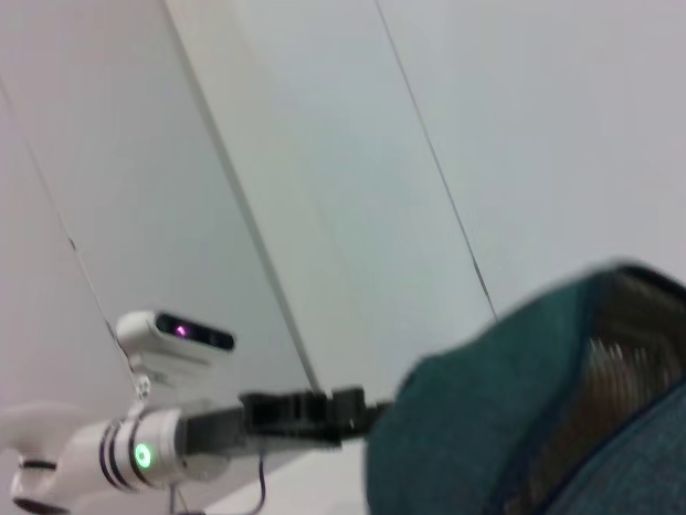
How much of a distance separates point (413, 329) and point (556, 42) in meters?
0.525

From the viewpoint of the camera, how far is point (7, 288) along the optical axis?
4.432 ft

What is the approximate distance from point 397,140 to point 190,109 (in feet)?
2.375

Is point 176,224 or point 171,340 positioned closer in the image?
point 171,340

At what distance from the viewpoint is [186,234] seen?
1.435 metres

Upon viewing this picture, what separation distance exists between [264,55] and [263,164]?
24.2 centimetres

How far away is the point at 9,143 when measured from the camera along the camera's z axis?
4.339 feet

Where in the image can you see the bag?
[517, 424]

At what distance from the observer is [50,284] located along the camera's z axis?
54.09 inches

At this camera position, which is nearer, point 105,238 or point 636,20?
point 636,20

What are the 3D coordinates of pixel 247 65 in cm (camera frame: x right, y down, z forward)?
(-15.2, -30.7, 107.8)

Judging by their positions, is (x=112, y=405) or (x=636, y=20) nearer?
(x=636, y=20)

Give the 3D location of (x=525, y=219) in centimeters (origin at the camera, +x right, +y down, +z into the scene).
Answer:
(18.0, -3.8, 66.3)

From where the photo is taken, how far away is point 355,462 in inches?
29.99

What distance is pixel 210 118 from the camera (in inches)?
54.16

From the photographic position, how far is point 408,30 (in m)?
0.692

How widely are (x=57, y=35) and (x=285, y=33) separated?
0.616 metres

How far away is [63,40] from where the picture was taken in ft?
4.287
